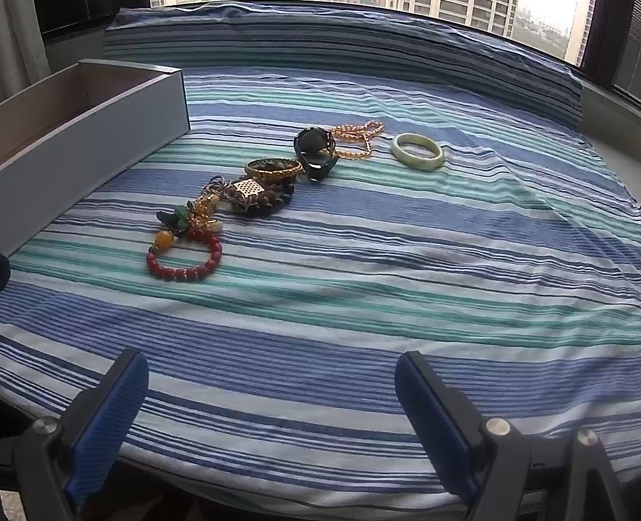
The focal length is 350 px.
How far away does the surface at <180, 30> sit from the point where this was shot? (Unit: inches) 25.2
What is the distance between the camera and the surface at <245, 189>? (Unit: inches) 13.9
Checking: how far is the surface at <187, 93> from my camera right now? (Unit: inches) 22.6
Report the depth value at the surface at <550, 109>. (Unit: inches) 26.2
Which is more close to camera, the surface at <182, 89> or the surface at <192, 250>? surface at <192, 250>
The surface at <527, 119> is how far from the camera? (Unit: inches) 25.2
Using depth, how far is the surface at <182, 89> from the surface at <245, 189>? (Unit: inches) 8.3
